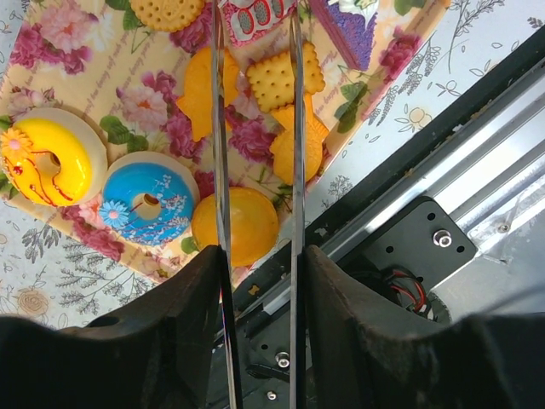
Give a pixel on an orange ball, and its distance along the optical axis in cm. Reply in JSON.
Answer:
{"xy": [240, 223], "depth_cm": 25.5}

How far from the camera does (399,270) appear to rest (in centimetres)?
30.2

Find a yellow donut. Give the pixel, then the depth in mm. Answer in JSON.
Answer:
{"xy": [48, 157], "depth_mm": 243}

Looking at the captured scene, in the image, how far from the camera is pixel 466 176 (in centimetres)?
28.3

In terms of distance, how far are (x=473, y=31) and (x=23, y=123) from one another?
29.8 cm

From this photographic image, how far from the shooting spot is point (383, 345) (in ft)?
0.140

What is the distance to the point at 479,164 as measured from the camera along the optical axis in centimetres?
27.9

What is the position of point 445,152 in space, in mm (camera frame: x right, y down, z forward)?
(130, -39, 280)

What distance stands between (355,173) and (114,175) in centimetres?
17.2

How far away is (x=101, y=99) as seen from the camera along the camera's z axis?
0.829 ft

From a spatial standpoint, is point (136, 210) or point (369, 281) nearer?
point (136, 210)

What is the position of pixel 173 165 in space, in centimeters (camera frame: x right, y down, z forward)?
(-6.8, -2.6, 25.0)

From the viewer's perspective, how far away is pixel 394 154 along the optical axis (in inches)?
11.27

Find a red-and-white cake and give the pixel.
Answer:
(257, 13)

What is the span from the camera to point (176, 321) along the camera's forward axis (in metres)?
0.075

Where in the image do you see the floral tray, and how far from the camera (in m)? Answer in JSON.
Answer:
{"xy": [28, 51], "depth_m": 0.235}

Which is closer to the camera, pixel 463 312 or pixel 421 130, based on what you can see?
pixel 421 130

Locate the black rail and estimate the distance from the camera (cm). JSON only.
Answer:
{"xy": [419, 138], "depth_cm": 28.2}

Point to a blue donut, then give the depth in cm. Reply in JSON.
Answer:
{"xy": [147, 200], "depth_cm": 25.7}

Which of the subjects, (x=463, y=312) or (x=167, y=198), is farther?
(x=463, y=312)

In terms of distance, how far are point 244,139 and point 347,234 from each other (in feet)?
0.377

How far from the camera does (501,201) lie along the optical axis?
289mm

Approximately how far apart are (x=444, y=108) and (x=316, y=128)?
0.314 ft
